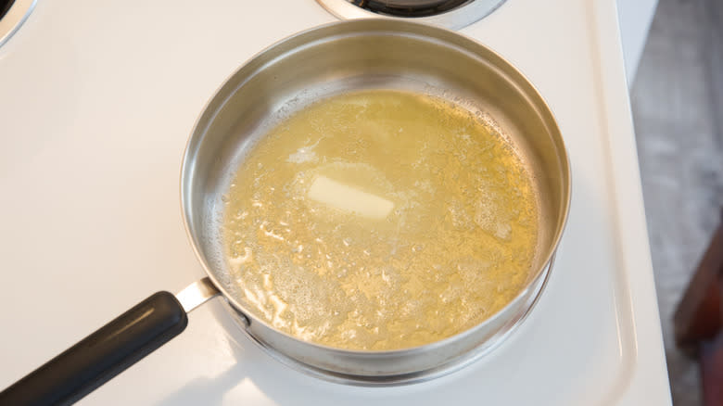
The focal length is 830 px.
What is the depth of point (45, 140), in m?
0.46
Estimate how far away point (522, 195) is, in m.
0.47
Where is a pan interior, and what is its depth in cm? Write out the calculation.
Position in the image: (365, 71)
Edges: (196, 130), (543, 102)
Apparent size = sqrt((543 - 196)**2 + (130 - 102)**2) = 348 px
Actual size ~ 20.4 cm
Distance = focal length * actual size / apparent size = 830 * 20.4 / 348 = 48.7 cm
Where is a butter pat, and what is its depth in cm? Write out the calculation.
Position in the image: (348, 198)
Edges: (310, 187), (389, 211)
Apparent size = sqrt((389 - 310)**2 + (211 - 187)**2) = 83 px
Actual size ~ 4.7 cm
Distance = focal length * actual size / apparent size = 830 * 4.7 / 83 = 47.0 cm
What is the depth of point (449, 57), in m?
0.49
